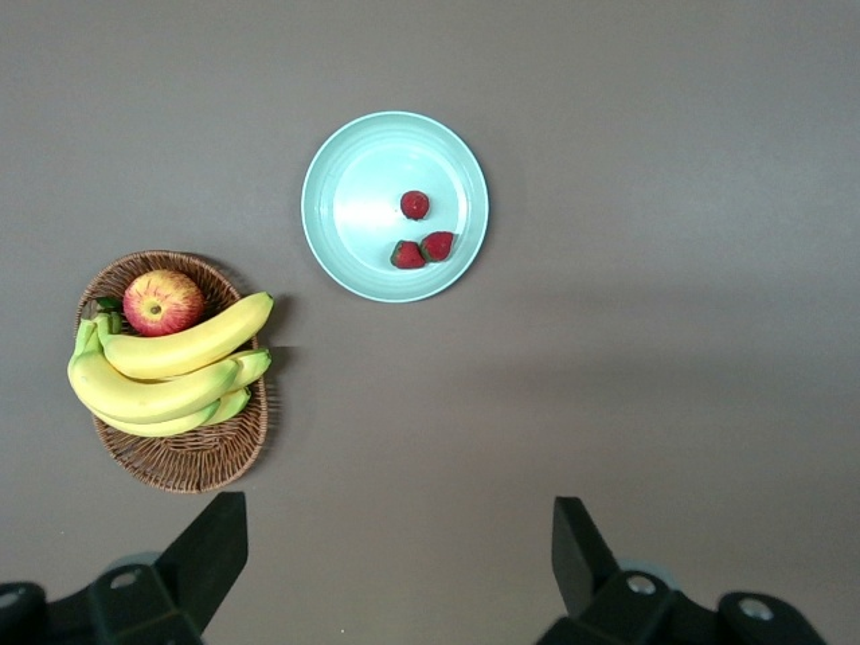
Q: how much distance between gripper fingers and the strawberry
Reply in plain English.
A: Something like 0.425 meters.
